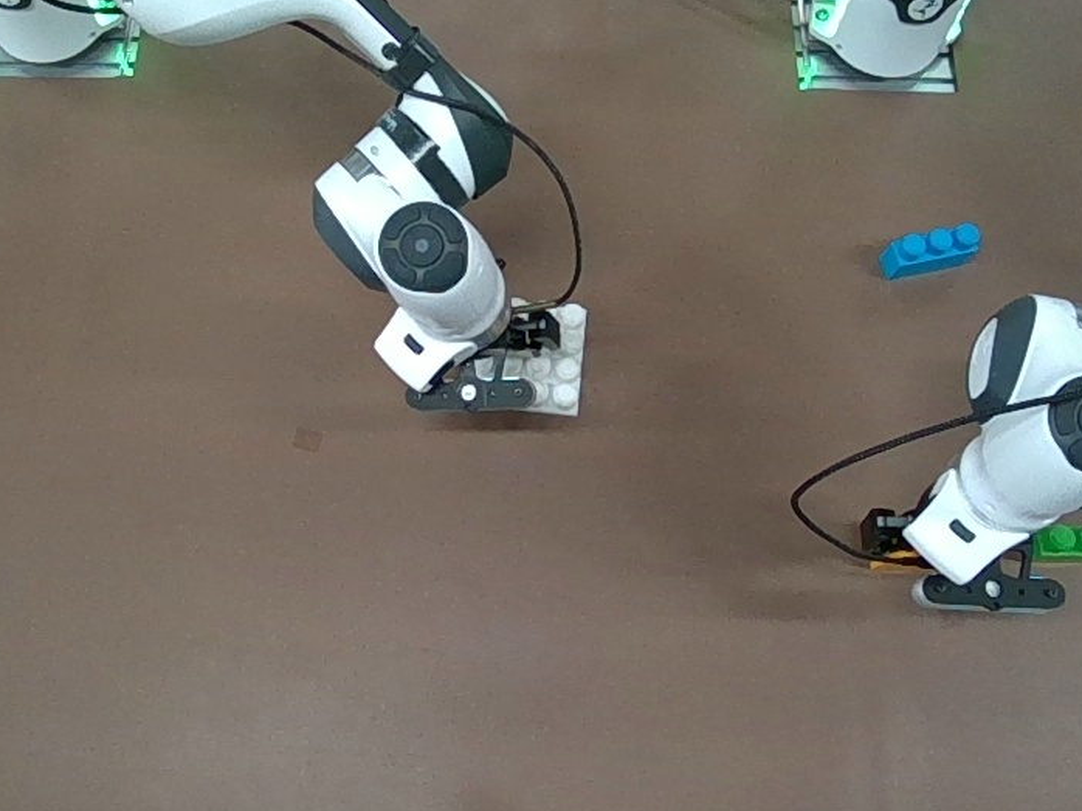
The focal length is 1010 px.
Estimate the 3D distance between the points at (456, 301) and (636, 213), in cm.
48.3
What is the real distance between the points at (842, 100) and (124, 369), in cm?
92.1
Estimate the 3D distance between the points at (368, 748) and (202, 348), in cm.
47.6
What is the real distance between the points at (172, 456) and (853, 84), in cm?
93.8
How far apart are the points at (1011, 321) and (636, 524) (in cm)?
42.4
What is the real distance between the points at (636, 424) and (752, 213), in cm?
30.5
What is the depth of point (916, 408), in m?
1.12
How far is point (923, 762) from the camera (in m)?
1.00
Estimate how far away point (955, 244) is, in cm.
113.1
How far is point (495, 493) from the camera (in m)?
1.09
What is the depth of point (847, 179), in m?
1.21
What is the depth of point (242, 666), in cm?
103.1
